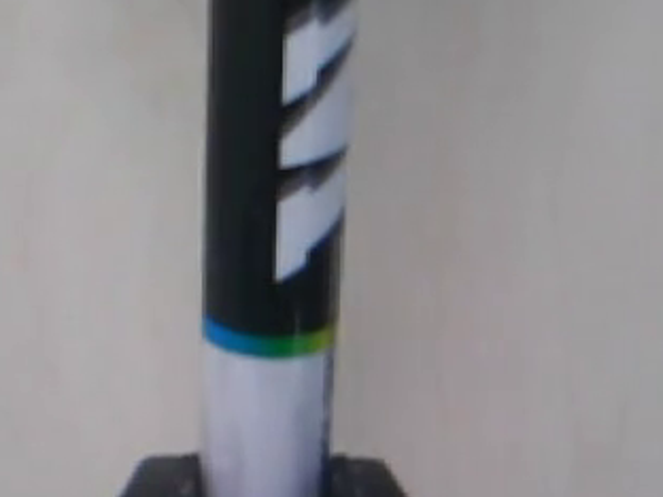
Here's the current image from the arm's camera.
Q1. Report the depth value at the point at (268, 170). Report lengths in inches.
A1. 3.6 inches

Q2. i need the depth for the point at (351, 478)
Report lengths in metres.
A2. 0.109 metres

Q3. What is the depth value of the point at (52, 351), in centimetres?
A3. 15.7 centimetres

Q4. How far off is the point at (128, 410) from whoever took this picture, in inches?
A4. 6.3 inches

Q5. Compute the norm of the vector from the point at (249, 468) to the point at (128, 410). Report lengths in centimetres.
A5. 6.4 centimetres

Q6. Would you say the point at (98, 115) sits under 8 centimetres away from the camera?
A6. no

